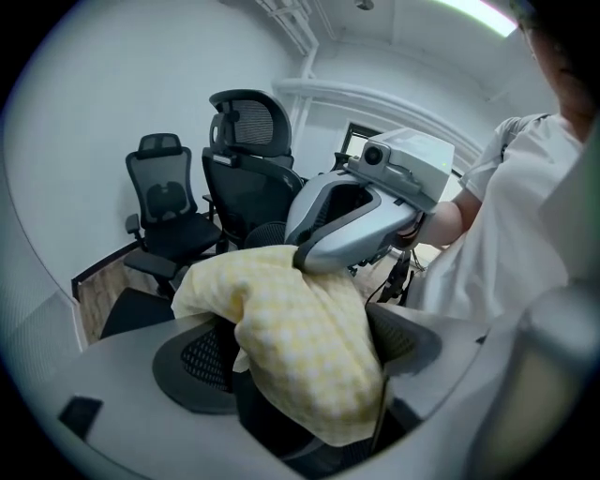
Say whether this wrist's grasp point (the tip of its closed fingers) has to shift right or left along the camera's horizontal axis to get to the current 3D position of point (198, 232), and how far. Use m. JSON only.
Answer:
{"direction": "left", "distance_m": 0.699}

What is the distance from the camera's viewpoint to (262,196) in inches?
16.69

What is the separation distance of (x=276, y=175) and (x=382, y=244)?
12.72 inches

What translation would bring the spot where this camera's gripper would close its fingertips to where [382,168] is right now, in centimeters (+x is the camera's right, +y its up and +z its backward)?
(7.6, 12.6, -1.5)

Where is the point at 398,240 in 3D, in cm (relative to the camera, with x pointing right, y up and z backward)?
(10.5, -0.1, -13.5)

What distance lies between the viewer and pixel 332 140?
6.579 ft

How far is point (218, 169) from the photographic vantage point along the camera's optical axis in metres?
0.459

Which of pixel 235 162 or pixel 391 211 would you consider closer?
pixel 391 211

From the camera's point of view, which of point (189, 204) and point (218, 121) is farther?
point (189, 204)

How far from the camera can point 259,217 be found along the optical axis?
1.652 ft

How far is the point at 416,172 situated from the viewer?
0.113 m

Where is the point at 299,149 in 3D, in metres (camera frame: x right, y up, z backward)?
(-0.028, 1.555, -2.210)

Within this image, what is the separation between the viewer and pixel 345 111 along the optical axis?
1.747 m

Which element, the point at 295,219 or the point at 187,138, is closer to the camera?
the point at 295,219

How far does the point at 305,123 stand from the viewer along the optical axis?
197.2cm

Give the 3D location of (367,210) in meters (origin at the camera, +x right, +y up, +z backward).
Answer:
(0.055, 0.024, -0.110)

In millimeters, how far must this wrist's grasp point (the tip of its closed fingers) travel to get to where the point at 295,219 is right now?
70

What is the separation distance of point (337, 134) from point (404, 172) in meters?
2.498

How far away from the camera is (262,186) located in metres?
0.396

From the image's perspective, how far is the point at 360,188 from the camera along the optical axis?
0.134m

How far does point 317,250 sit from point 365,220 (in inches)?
1.79

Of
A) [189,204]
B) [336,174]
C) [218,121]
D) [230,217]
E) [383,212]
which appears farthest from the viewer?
[189,204]

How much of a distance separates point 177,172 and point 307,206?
52.34 inches

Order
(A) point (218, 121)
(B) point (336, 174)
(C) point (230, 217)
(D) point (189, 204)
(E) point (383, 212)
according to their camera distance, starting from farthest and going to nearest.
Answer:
(D) point (189, 204), (C) point (230, 217), (A) point (218, 121), (B) point (336, 174), (E) point (383, 212)

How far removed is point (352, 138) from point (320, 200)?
2.653m

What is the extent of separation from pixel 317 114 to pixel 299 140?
0.526 metres
